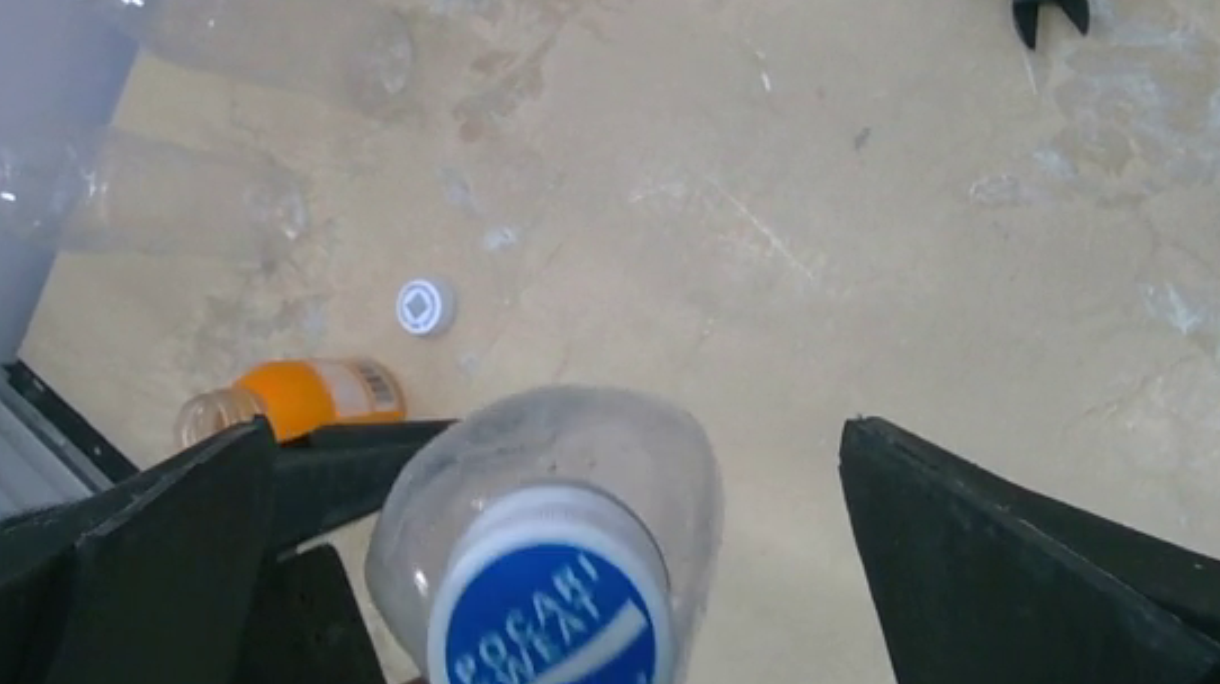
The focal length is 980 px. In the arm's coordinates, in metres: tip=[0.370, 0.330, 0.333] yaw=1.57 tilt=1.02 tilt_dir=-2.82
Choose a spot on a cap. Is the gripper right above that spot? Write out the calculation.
Cap: at (552, 633)
Where the gripper would land: (557, 447)
Offset right in the image ≈ 0.013 m
Offset up in the image ≈ -0.021 m
Image right, in the arm's axes = (cos(yaw), sin(yaw)) = (cos(1.57), sin(1.57)) = (0.001, 1.000)
Image up, in the arm's axes = (-sin(yaw), cos(yaw)) = (-1.000, 0.001)
Move = offset right × image right + offset up × image up = 0.013 × (0.001, 1.000) + (-0.021) × (-1.000, 0.001) = (0.021, 0.013) m
New position = tip + move = (0.370, 0.330) + (0.021, 0.013) = (0.391, 0.343) m
Distance to move = √(0.021² + 0.013²) = 0.025 m
Lined up (within 0.02 m)? 0.025 ≥ 0.02, so no
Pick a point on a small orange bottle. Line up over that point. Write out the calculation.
Small orange bottle: at (307, 397)
Where the gripper would land: (557, 447)
Offset right in the image ≈ -0.266 m
Offset up in the image ≈ 0.015 m
Image right, in the arm's axes = (cos(yaw), sin(yaw)) = (cos(1.57), sin(1.57)) = (0.001, 1.000)
Image up, in the arm's axes = (-sin(yaw), cos(yaw)) = (-1.000, 0.001)
Move = offset right × image right + offset up × image up = -0.266 × (0.001, 1.000) + 0.015 × (-1.000, 0.001) = (-0.015, -0.266) m
New position = tip + move = (0.370, 0.330) + (-0.015, -0.266) = (0.355, 0.064) m
Distance to move = √((-0.015)² + (-0.266)²) = 0.266 m
Already lined up (within 0.02 m)? 0.266 ≥ 0.02, so no
